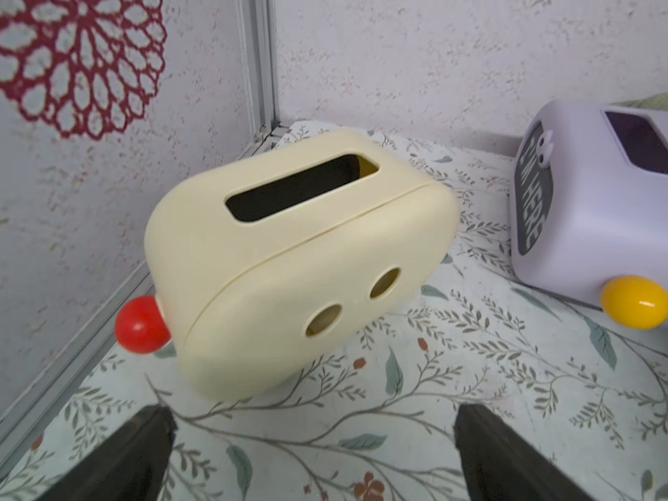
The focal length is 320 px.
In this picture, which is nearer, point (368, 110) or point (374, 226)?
point (374, 226)

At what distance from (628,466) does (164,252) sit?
0.276 meters

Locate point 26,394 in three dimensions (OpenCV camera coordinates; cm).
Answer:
(-20.1, 8.8, 20.0)

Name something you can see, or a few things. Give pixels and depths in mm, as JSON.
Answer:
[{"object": "cream box", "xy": [297, 255], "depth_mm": 140}, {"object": "lilac box", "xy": [641, 213], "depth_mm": 190}]

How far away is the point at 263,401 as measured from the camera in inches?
7.68

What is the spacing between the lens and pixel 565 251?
0.214m

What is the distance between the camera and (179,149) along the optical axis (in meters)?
0.335

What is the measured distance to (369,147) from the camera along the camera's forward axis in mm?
199

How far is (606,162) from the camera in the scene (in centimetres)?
21.5

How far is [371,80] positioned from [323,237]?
1.164ft

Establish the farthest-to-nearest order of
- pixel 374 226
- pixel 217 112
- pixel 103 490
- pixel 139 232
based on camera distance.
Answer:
1. pixel 217 112
2. pixel 139 232
3. pixel 374 226
4. pixel 103 490

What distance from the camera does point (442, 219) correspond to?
182 mm

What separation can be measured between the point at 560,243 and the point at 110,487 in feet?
0.821

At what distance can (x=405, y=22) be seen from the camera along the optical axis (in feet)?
1.229

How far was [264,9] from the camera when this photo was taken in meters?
0.385

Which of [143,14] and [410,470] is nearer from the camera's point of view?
[410,470]

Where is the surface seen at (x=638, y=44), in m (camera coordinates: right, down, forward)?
(0.314, -0.199, 0.335)

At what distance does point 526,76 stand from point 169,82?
39.7cm
